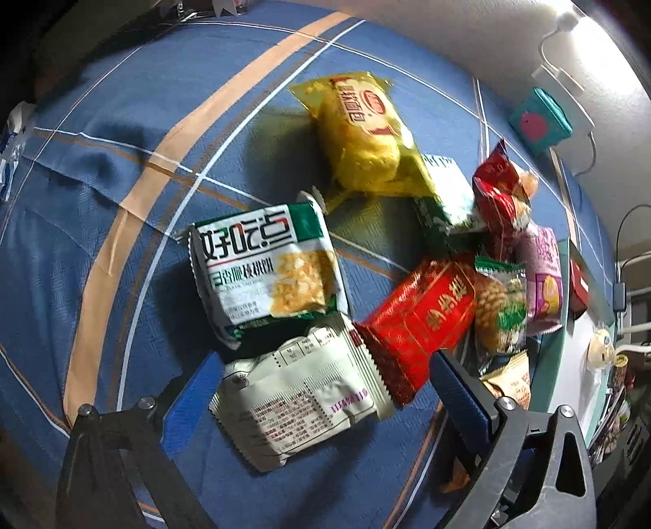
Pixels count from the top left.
[request] How far is the pale grey-green packet at pixel (301, 394) from where the picture was taken? No need to be exact.
[reply] The depth of the pale grey-green packet at pixel (301, 394) is 4 in.
[request] Locate the yellow packet and estimate the distance from the camera (inches).
[reply] (361, 134), 4 in
[request] Locate a red packet with one point.
[reply] (419, 321)
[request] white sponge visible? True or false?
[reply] False
[request] Do you see a green-and-white biscuit packet anywhere? True or false?
[reply] True
[request] Give me the range from the camera to the surface at (287, 240). No need to be exact.
[reply] The image puts the surface at (287, 240) at a depth of 4 in.
